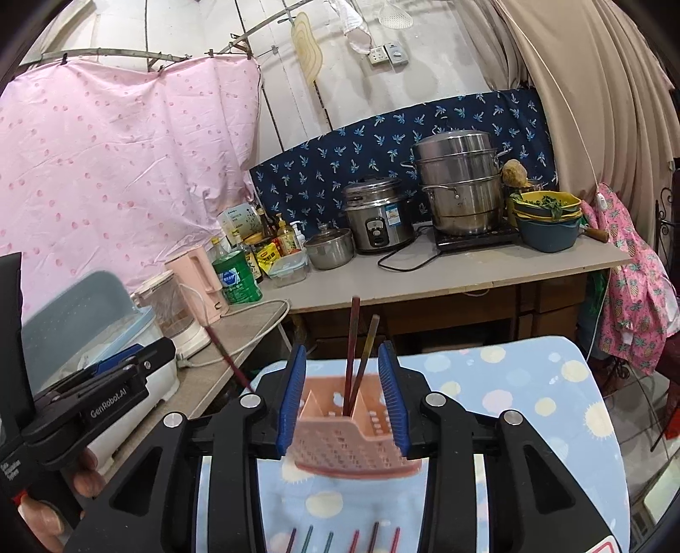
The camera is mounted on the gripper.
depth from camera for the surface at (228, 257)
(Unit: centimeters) 82.6
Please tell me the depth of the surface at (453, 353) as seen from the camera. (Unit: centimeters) 44.8
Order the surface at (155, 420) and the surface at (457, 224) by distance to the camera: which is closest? surface at (155, 420)
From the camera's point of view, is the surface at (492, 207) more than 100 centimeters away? no
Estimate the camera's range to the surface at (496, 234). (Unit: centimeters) 71.1
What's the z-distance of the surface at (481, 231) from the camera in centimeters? 73.3
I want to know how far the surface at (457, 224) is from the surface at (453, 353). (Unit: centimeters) 46.3
